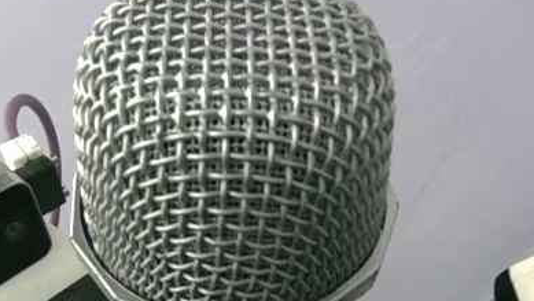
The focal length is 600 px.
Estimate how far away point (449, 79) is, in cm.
76.8
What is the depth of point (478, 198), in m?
0.80
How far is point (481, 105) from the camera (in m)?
0.78
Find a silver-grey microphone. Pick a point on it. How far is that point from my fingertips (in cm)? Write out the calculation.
Where the fingertips would meet: pixel (239, 293), depth: about 15.0 cm
Silver-grey microphone: pixel (238, 206), depth: about 7.8 cm
Forward = object depth - fingertip depth = 7.8 - 15.0 = -7.2 cm
Right of the fingertips: about 0.1 cm
Down from the fingertips: about -1.9 cm
Straight-line distance = sqrt(forward^2 + right^2 + down^2) = sqrt((-7.2)^2 + 0.1^2 + (-1.9)^2) = 7.4 cm
